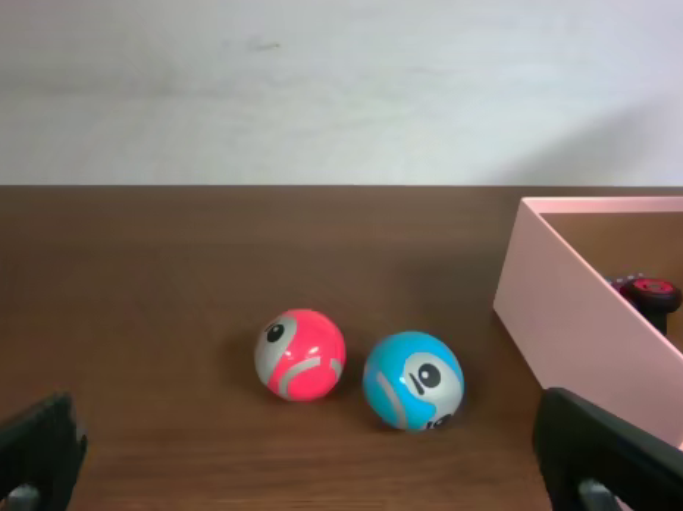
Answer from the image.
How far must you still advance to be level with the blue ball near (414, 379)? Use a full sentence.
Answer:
The fingertips would come level with the blue ball near (414, 379) after a forward move of 13.7 centimeters.
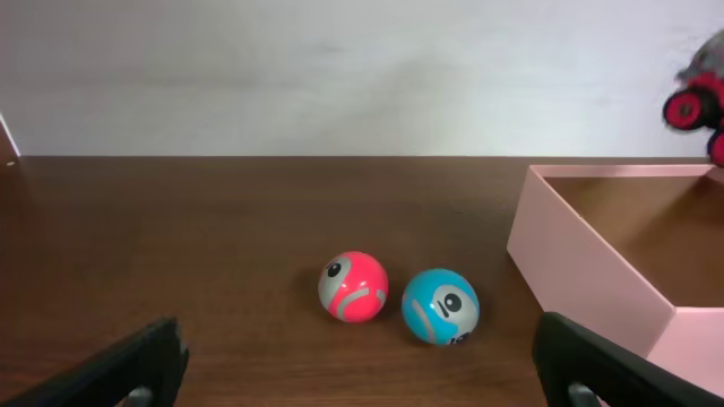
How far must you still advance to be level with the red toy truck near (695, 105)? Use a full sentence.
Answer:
The fingertips would come level with the red toy truck near (695, 105) after a forward move of 20.5 centimeters.
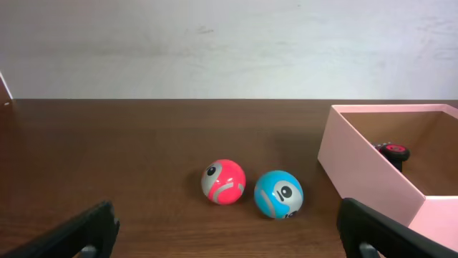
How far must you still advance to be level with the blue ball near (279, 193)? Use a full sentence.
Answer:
The fingertips would come level with the blue ball near (279, 193) after a forward move of 13.7 centimeters.
